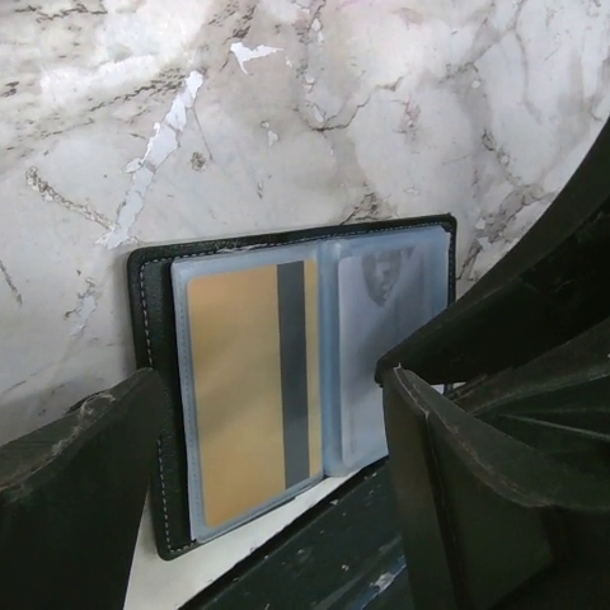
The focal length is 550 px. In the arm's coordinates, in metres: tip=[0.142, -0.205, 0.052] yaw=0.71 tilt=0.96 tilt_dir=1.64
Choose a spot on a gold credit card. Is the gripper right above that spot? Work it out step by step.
Gold credit card: pixel (239, 381)
Where the gripper would land: (208, 358)
Error right in the image ≈ 0.012 m
Error up in the image ≈ -0.010 m
Image right, in the arm's axes = (cos(yaw), sin(yaw)) = (cos(0.71), sin(0.71)) = (0.758, 0.652)
Image up, in the arm's axes = (-sin(yaw), cos(yaw)) = (-0.652, 0.758)
Move = error right * image right + error up * image up = 0.012 * (0.758, 0.652) + (-0.010) * (-0.652, 0.758) = (0.016, 0.000) m
Goal = tip + move = (0.142, -0.205) + (0.016, 0.000) = (0.158, -0.205) m
Length of the move = sqrt(0.016^2 + 0.000^2) = 0.016 m
Lined up (within 0.02 m)? 0.016 < 0.02, so yes
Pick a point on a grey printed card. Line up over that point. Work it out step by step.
Grey printed card: pixel (380, 304)
Where the gripper would land: (208, 358)
Error right in the image ≈ 0.079 m
Error up in the image ≈ 0.010 m
Image right, in the arm's axes = (cos(yaw), sin(yaw)) = (cos(0.71), sin(0.71)) = (0.758, 0.652)
Image up, in the arm's axes = (-sin(yaw), cos(yaw)) = (-0.652, 0.758)
Move = error right * image right + error up * image up = 0.079 * (0.758, 0.652) + 0.010 * (-0.652, 0.758) = (0.053, 0.059) m
Goal = tip + move = (0.142, -0.205) + (0.053, 0.059) = (0.195, -0.146) m
Length of the move = sqrt(0.053^2 + 0.059^2) = 0.079 m
Already lined up (within 0.02 m)? 0.079 >= 0.02, so no
